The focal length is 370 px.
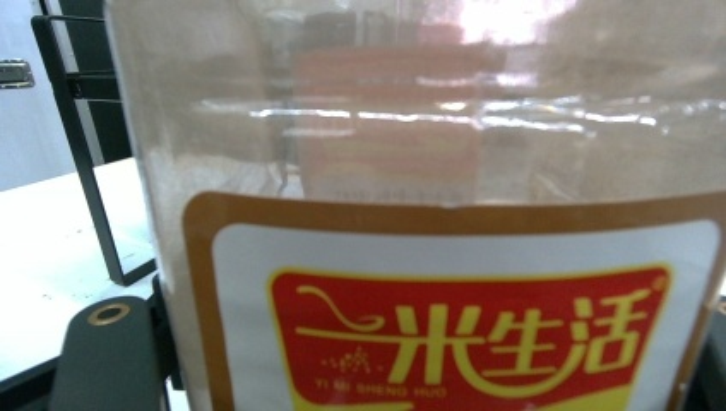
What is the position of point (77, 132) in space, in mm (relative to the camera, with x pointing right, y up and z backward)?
(-177, 46, -230)

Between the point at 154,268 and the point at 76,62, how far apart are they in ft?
5.860

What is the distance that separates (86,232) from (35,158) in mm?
1619

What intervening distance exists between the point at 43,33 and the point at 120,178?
0.334 m

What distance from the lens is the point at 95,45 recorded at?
63.67 inches

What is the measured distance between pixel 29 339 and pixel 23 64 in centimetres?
178.5

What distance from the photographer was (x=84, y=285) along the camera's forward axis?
27.7 cm

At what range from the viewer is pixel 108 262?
0.874ft

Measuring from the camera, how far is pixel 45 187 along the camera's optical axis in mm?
477

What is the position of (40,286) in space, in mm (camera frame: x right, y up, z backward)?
(-240, -60, -276)

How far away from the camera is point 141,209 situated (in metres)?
0.411

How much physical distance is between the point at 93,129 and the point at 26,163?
0.282m

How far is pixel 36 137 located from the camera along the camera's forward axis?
5.018 feet

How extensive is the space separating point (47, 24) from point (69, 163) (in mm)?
1823

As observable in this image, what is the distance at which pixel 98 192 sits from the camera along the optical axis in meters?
0.246

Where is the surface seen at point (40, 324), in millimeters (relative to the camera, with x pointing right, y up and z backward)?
(-207, -76, -237)

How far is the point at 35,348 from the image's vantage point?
0.219 m

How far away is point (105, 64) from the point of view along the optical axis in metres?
1.663

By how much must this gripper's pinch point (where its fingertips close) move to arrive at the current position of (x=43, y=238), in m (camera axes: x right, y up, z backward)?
(-0.308, -0.023, -0.234)
